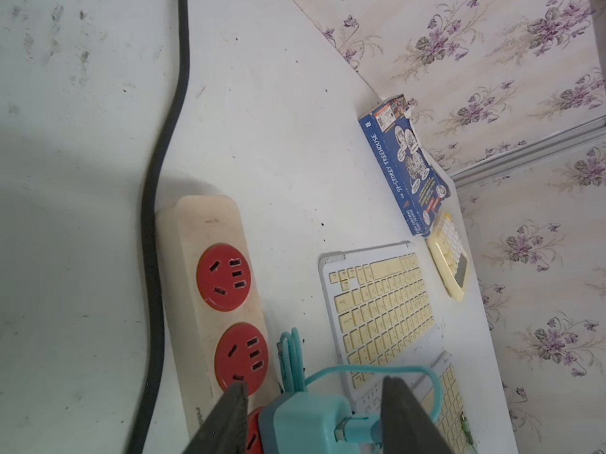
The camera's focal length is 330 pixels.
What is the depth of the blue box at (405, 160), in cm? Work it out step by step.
Physical size ~ 19.5 cm
Edges: (378, 106), (434, 218)
Apparent size = sqrt((434 - 378)**2 + (218 - 106)**2) = 125 px
Depth = focal length * physical size / apparent size = 330 * 19.5 / 125 = 51.5 cm
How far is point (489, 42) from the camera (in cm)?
59.3
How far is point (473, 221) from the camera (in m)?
0.903
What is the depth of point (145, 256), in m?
0.187
